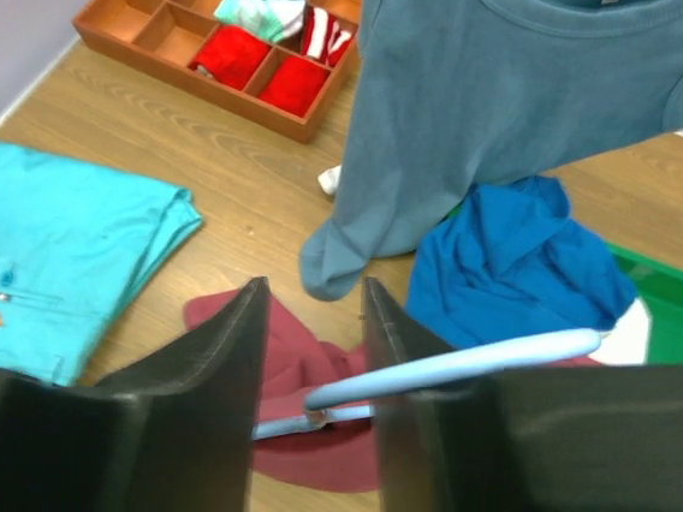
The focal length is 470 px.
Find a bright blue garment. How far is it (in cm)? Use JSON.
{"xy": [508, 271], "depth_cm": 50.5}
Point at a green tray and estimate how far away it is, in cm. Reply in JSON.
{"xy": [679, 298], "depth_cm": 53.0}
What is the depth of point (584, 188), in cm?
60.2
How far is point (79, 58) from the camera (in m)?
0.654
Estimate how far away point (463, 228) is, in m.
0.488
